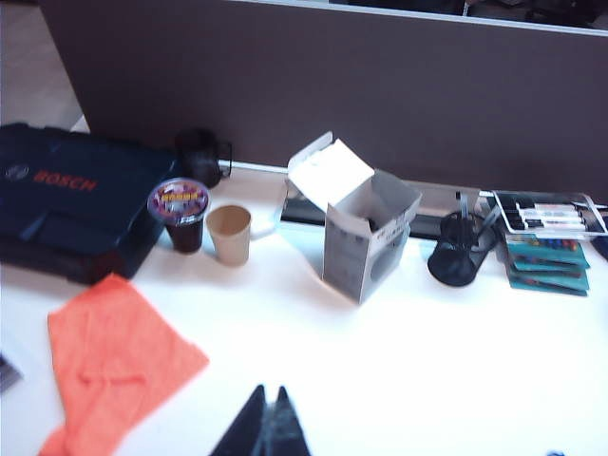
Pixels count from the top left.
1. Next, the distance between the surface at (288, 47) and the surface at (226, 98). Roughly is fine. Answer in a sentence.
The actual distance between the surface at (288, 47) and the surface at (226, 98) is close to 16 cm.
2. Find the depth of the surface at (413, 99). Roughly is fine. Tell me briefly.
The depth at the surface at (413, 99) is 73 cm.
3. If I'm looking through this camera, how far away is the surface at (489, 352)? Roughly is fine. Answer in a sentence.
Looking through the camera, the surface at (489, 352) is about 65 cm away.
4. Please give distance of the surface at (22, 405) from the surface at (353, 115). Roughly is fine. Answer in a sentence.
The distance of the surface at (22, 405) from the surface at (353, 115) is about 66 cm.
5. What is the distance between the camera and the surface at (22, 405)? Roughly is fine. Answer in a sentence.
The range from the camera to the surface at (22, 405) is 57 cm.
6. Depth reading at the surface at (226, 98)? Roughly is fine. Answer in a sentence.
The surface at (226, 98) has a depth from the camera of 78 cm.
7. How far is the surface at (353, 115) from me, looking through this camera? Roughly is fine. Answer in a sentence.
In this image, the depth of the surface at (353, 115) is roughly 77 cm.
